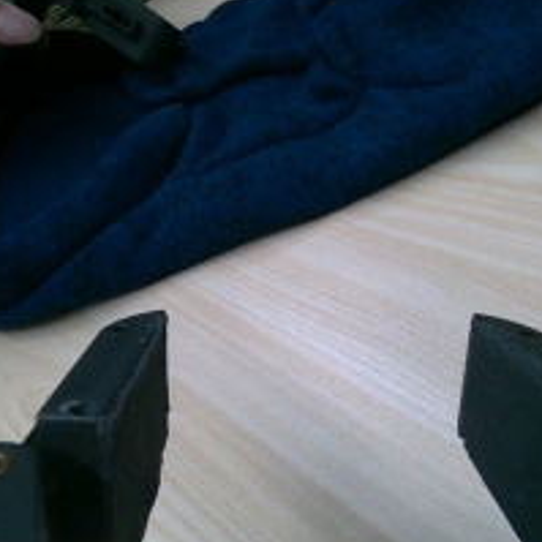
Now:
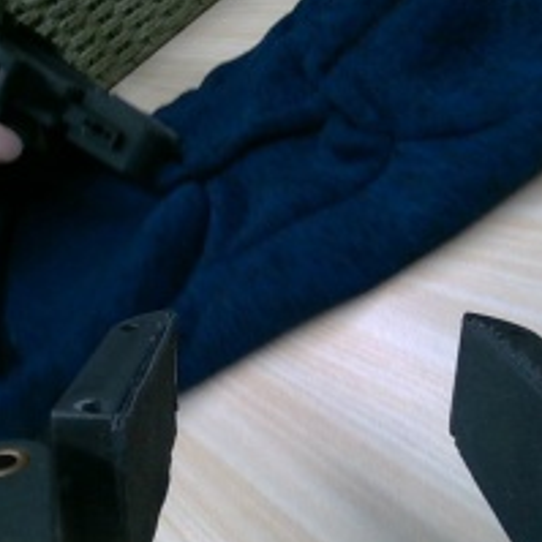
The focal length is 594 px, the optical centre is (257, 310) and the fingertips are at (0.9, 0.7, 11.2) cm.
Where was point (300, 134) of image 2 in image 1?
[286, 73]
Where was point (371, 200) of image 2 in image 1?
[335, 137]
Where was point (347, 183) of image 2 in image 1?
[317, 121]
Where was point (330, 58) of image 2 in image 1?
[320, 0]
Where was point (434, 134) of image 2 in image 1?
[401, 83]
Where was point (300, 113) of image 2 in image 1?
[290, 52]
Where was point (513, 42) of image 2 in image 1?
[490, 7]
